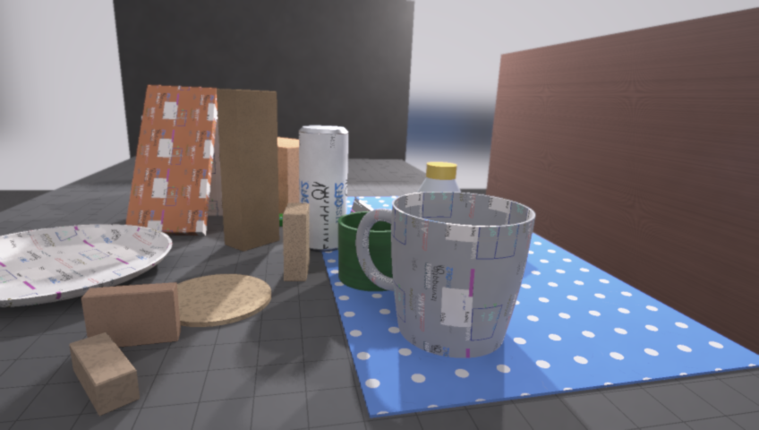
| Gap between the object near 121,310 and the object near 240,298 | 8mm |
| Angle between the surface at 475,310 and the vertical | 7° |
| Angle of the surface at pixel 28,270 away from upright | 90° |
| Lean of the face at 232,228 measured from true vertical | 0° |
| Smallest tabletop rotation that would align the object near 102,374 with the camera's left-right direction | 44° |
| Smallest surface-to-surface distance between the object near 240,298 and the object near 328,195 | 87mm |
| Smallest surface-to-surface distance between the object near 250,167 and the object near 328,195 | 29mm |
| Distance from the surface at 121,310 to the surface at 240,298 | 92mm |
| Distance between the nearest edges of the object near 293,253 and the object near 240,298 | 19mm |
